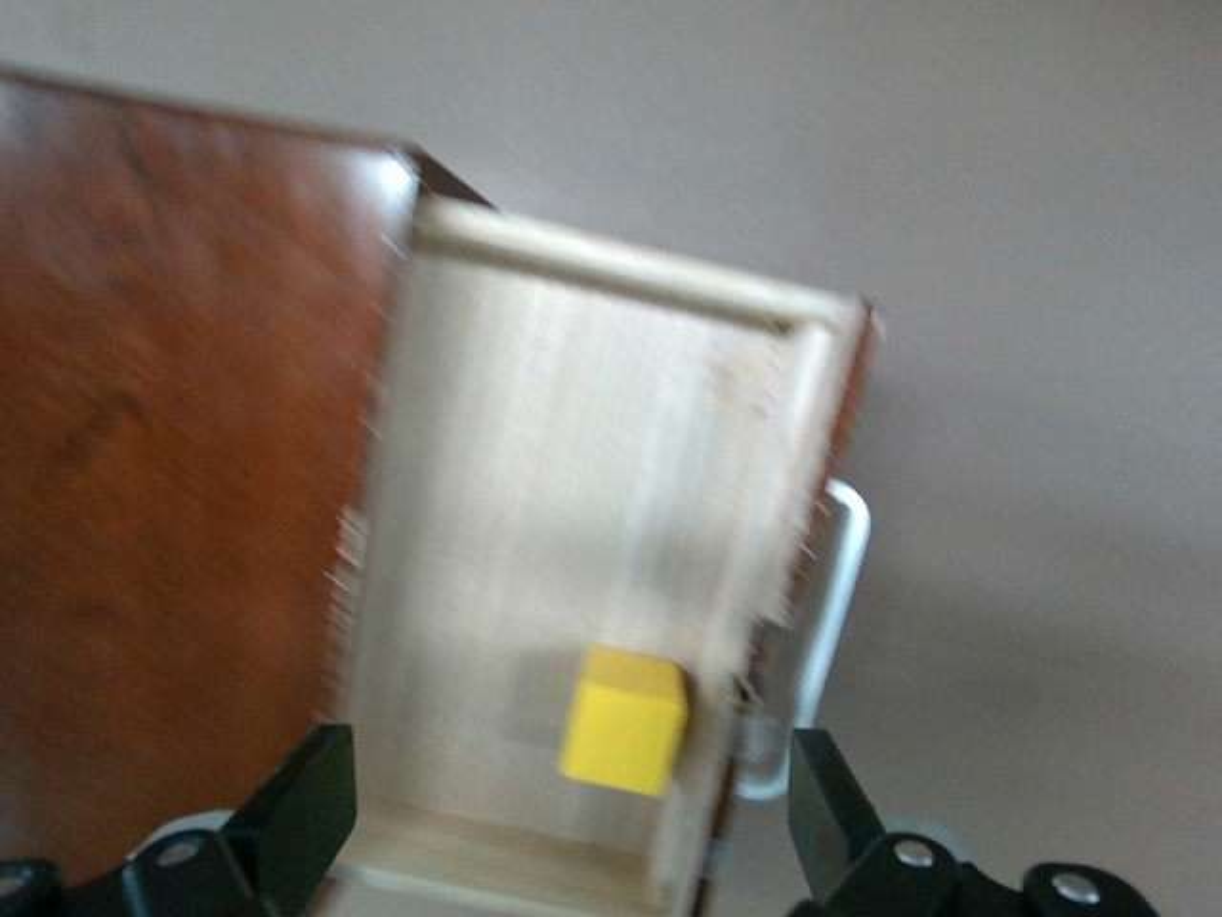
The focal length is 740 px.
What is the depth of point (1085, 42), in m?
0.439
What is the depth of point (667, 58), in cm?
45.8
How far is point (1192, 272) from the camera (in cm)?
45.0
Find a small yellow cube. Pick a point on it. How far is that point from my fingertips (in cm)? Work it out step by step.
Where the fingertips would meet: pixel (570, 746), depth ≈ 16.4 cm
Small yellow cube: pixel (623, 717), depth ≈ 35.0 cm
Ahead = object depth − fingertip depth = 35.0 − 16.4 = 18.6 cm
Right of the fingertips ≈ 1.3 cm
Down from the fingertips ≈ 5.6 cm
Total distance = √(ahead² + right² + down²) = √(18.6² + 1.3² + 5.6²) = 19.5 cm
